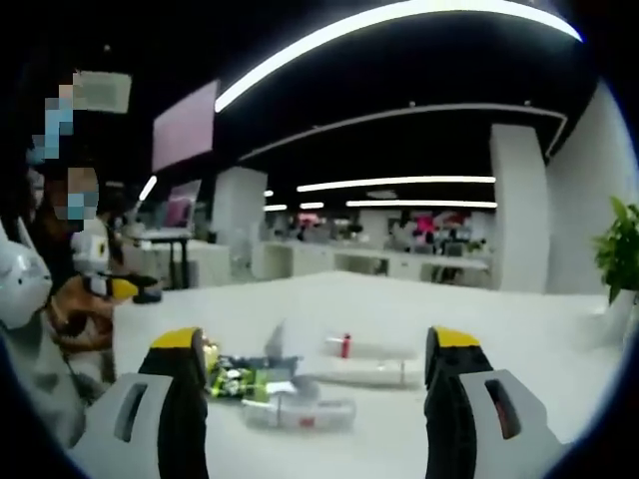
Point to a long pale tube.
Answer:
[354, 370]

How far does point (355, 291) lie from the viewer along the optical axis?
831 millimetres

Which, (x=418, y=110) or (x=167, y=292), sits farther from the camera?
(x=418, y=110)

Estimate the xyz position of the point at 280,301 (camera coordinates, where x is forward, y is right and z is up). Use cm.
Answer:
(64.8, -11.8, -19.6)

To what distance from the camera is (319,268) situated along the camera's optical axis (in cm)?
304.9

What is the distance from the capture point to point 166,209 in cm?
92.7

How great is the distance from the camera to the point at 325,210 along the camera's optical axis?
4671mm

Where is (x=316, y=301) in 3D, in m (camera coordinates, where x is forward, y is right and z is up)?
(0.668, -0.004, -0.200)

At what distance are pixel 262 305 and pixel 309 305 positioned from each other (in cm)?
14.3

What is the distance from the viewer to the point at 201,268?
6.262ft

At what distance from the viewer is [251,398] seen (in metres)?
0.198

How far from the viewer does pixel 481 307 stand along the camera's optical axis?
22.28 inches

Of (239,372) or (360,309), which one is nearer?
(239,372)

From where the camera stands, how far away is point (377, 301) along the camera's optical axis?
0.698 metres

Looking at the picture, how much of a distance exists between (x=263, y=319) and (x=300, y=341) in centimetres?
14.2

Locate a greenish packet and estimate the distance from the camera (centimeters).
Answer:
(244, 382), 23.1 centimeters

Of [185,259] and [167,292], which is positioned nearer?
[167,292]

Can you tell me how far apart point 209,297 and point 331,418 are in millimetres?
552

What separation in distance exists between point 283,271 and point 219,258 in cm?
180.7
